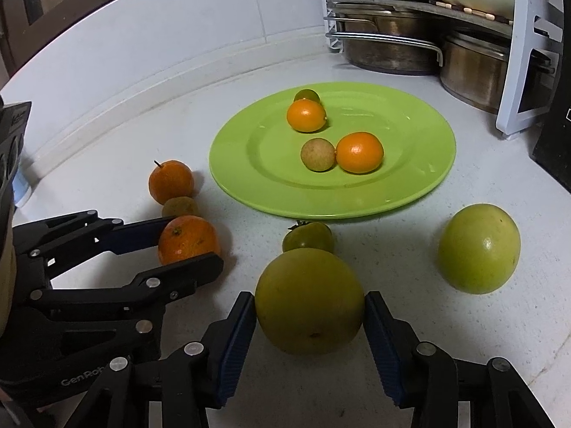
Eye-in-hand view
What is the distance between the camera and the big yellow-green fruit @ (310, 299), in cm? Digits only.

9.9

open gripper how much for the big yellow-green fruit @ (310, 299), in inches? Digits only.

1.8

